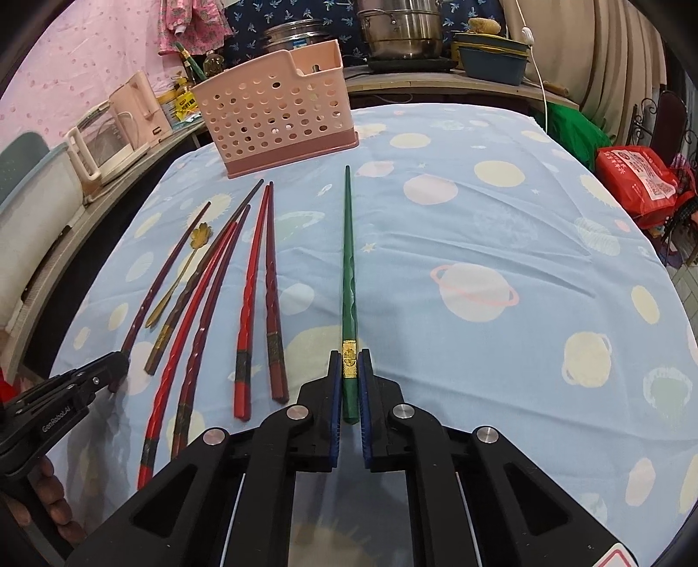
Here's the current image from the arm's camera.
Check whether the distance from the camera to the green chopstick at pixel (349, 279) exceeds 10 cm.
Yes
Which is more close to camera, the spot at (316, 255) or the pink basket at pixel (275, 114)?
The spot at (316, 255)
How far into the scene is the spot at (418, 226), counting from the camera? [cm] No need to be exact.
19 cm
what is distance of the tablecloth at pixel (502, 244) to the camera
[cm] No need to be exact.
16 cm
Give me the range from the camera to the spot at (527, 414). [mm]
97 mm
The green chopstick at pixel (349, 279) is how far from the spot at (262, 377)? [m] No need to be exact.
0.07 m
